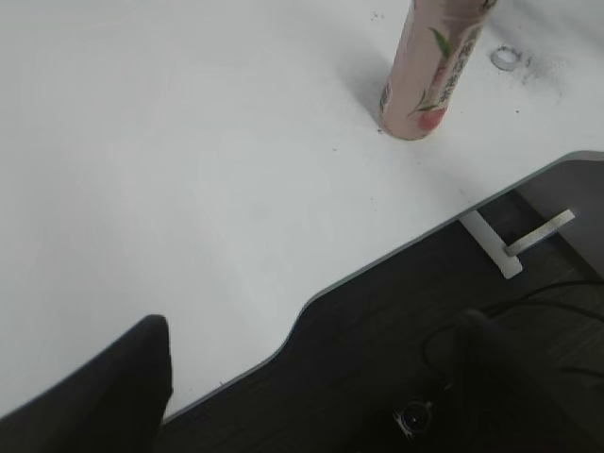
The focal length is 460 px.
**Given 20 cm, is the surface at (166, 110) nearer the camera than that?**
no

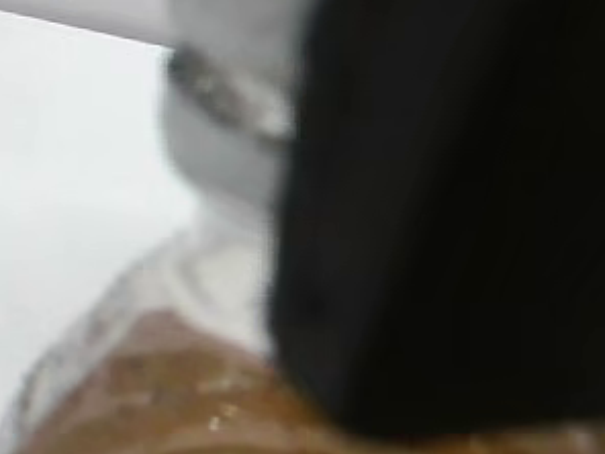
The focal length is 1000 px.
**Given 100 cm, is the surface at (166, 221) nearer the camera than that?**
yes

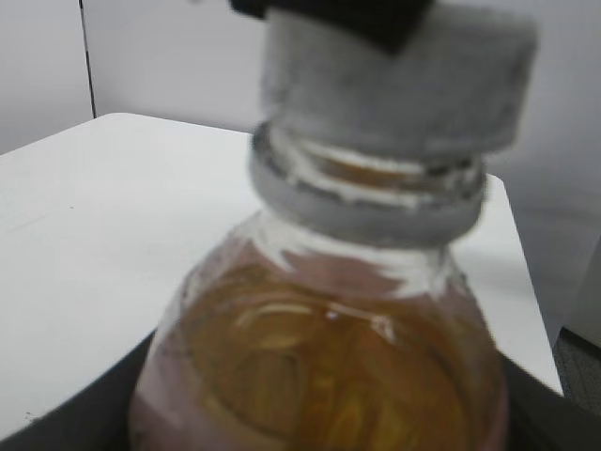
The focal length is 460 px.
**Given 100 cm, is the surface at (68, 69) nearer the camera than that?**
yes

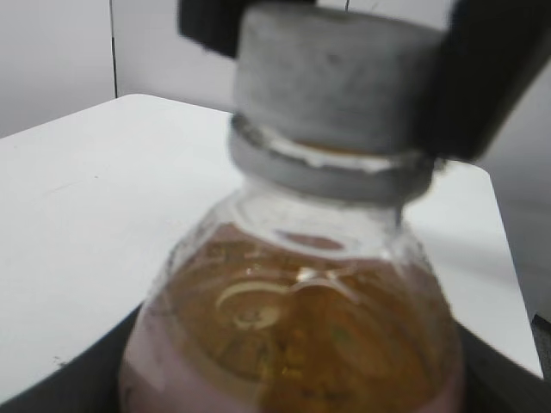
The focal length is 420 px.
**Given 40 cm, is the surface at (76, 273) nearer the camera than that?**
yes

